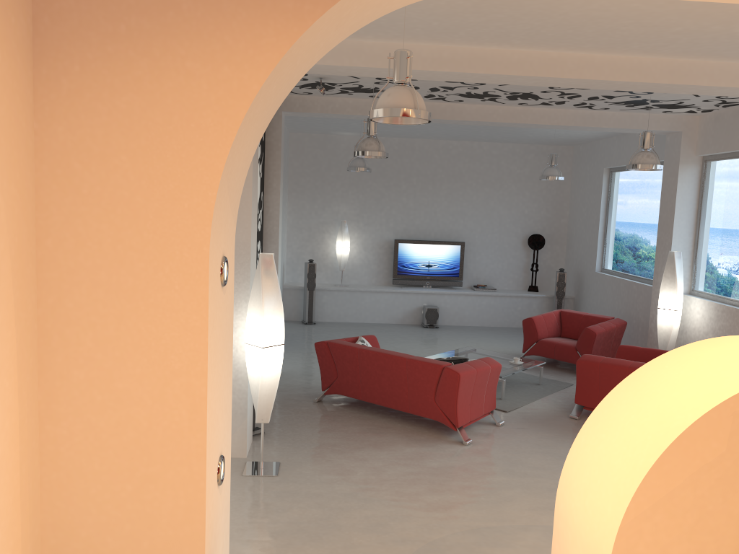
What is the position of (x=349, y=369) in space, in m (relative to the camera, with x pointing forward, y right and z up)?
(6.69, -0.21, -0.97)

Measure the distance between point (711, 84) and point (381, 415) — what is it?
433 centimetres

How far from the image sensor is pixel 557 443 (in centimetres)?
614

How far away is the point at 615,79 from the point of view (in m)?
5.29

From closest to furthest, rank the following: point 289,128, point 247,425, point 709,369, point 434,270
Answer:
1. point 709,369
2. point 247,425
3. point 289,128
4. point 434,270

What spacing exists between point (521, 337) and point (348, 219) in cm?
394

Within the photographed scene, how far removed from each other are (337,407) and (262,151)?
314 cm

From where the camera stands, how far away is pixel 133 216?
73.9 inches

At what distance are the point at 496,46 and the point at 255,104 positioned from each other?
3.74 meters

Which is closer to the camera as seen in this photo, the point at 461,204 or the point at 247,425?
the point at 247,425

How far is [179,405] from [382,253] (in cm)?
1060

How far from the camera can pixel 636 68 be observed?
17.4 feet

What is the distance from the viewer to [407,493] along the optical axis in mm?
4937

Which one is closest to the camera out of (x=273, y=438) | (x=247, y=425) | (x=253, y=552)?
(x=253, y=552)

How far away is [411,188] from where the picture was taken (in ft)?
40.6

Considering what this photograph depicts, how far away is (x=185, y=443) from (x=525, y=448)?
15.2ft

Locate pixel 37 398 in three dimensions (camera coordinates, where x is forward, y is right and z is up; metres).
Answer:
(1.92, -0.99, -0.36)

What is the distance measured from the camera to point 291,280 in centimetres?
1244

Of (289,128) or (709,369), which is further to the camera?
(289,128)

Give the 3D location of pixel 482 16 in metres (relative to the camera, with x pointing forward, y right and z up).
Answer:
(4.36, 0.77, 1.77)

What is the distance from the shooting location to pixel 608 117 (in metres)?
8.13

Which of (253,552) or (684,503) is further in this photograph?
(253,552)

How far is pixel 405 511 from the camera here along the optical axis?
183 inches
